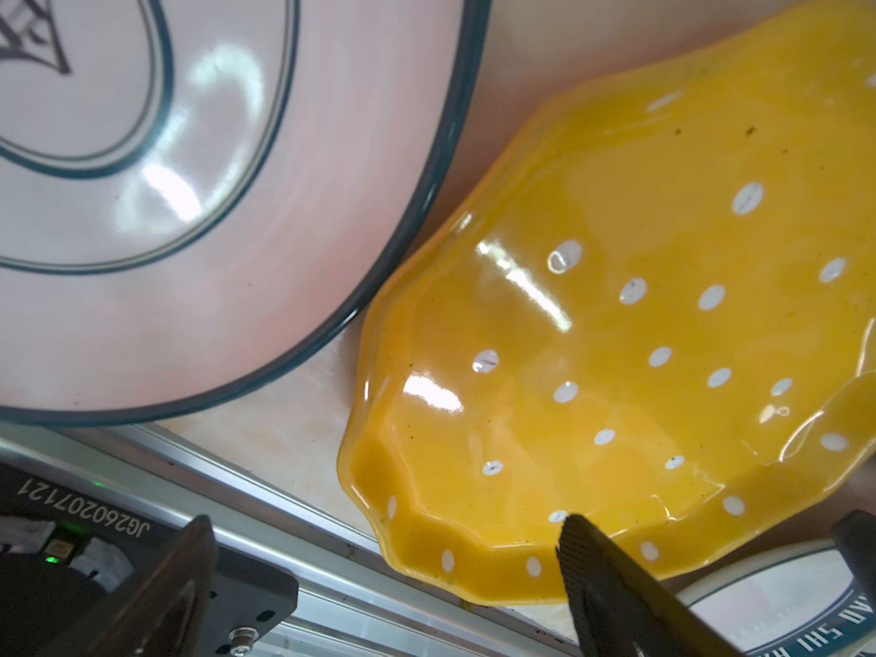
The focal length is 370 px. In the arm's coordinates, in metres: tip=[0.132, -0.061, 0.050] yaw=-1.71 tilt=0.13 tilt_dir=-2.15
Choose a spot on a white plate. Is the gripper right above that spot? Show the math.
White plate: at (157, 179)
Going straight down, the gripper lands at: (374, 442)
Gap right in the image ≈ -0.048 m
Gap up in the image ≈ 0.076 m
Image right, in the arm's axes = (cos(yaw), sin(yaw)) = (cos(-1.71), sin(-1.71)) = (-0.139, -0.990)
Image up, in the arm's axes = (-sin(yaw), cos(yaw)) = (0.990, -0.139)
Move = gap right * image right + gap up * image up = -0.048 * (-0.139, -0.990) + 0.076 * (0.990, -0.139) = (0.082, 0.037) m
Goal = tip + move = (0.132, -0.061) + (0.082, 0.037) = (0.214, -0.024) m
Length of the move = sqrt(0.082^2 + 0.037^2) = 0.090 m
Lined up (within 0.02 m)? 0.090 >= 0.02, so no
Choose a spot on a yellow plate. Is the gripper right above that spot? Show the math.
Yellow plate: at (643, 350)
Going straight down, the gripper lands at: (374, 442)
Gap right in the image ≈ 0.087 m
Gap up in the image ≈ 0.024 m
Image right, in the arm's axes = (cos(yaw), sin(yaw)) = (cos(-1.71), sin(-1.71)) = (-0.139, -0.990)
Image up, in the arm's axes = (-sin(yaw), cos(yaw)) = (0.990, -0.139)
Move = gap right * image right + gap up * image up = 0.087 * (-0.139, -0.990) + 0.024 * (0.990, -0.139) = (0.012, -0.089) m
Goal = tip + move = (0.132, -0.061) + (0.012, -0.089) = (0.144, -0.150) m
Length of the move = sqrt(0.012^2 + (-0.089)^2) = 0.090 m
Lined up (within 0.02 m)? 0.090 >= 0.02, so no
